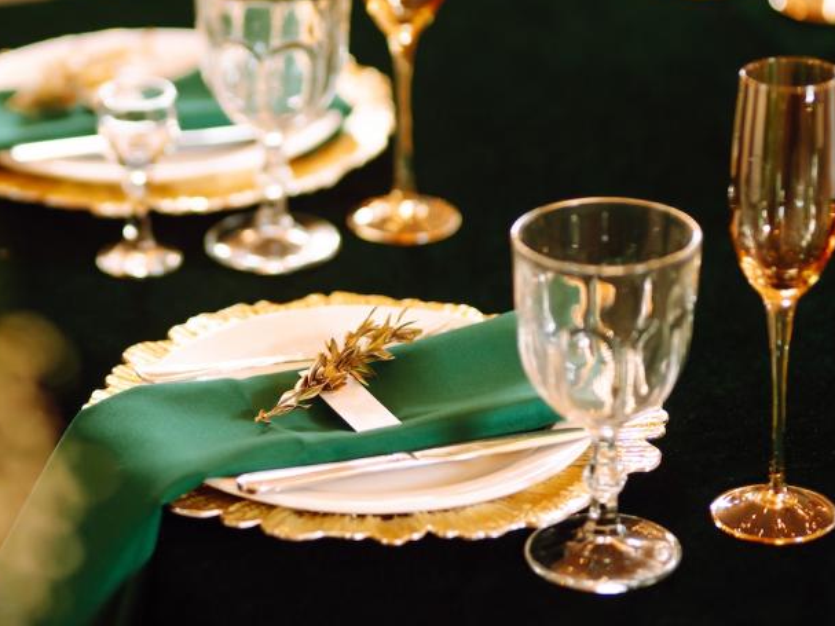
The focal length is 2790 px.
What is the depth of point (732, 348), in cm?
147.6
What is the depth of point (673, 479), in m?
1.34
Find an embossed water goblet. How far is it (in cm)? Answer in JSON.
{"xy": [604, 363], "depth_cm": 124.0}
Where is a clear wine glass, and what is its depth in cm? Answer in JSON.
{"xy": [782, 256], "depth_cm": 130.7}
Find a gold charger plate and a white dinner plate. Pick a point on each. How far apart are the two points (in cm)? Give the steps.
Gold charger plate: pixel (381, 526), depth ≈ 129.8 cm
White dinner plate: pixel (369, 484), depth ≈ 132.7 cm
Difference in the image plane ≈ 1.7 cm
Depth difference = 132.7 - 129.8 = 2.9 cm
Straight-line distance = √(difference in the image plane² + depth difference²) = √(1.7² + 2.9²) = 3.4 cm
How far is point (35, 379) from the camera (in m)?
1.50
